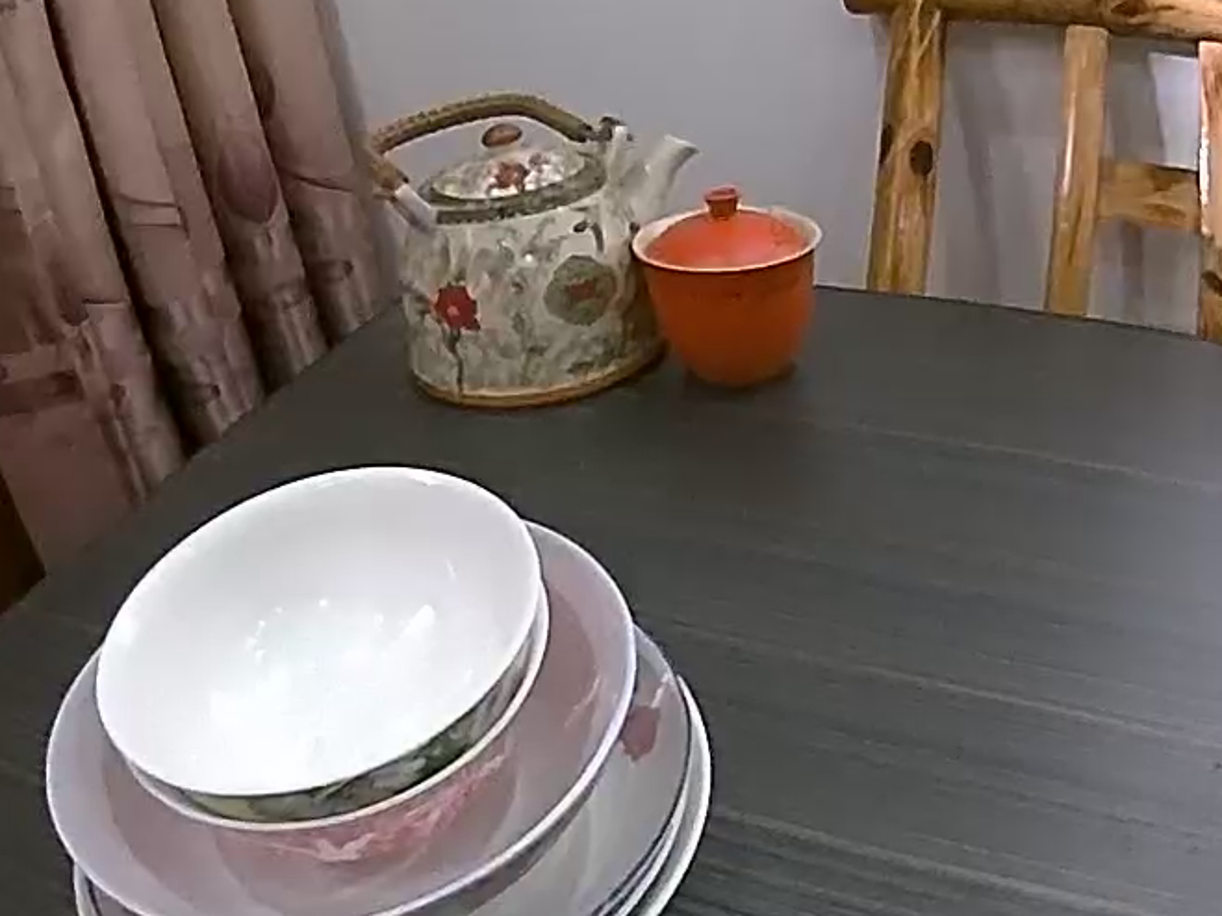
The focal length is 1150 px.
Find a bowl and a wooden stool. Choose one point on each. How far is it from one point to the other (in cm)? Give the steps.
Bowl: at (308, 657), depth ≈ 28.2 cm
Wooden stool: at (1100, 12), depth ≈ 56.6 cm
Offset in the image plane ≈ 55.7 cm
Depth offset = 56.6 - 28.2 = 28.4 cm
Straight-line distance = sqrt(offset in the image plane^2 + depth offset^2) = sqrt(55.7^2 + 28.4^2) = 62.5 cm
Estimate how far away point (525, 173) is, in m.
0.515
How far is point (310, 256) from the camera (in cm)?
100.8
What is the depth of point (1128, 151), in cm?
62.2
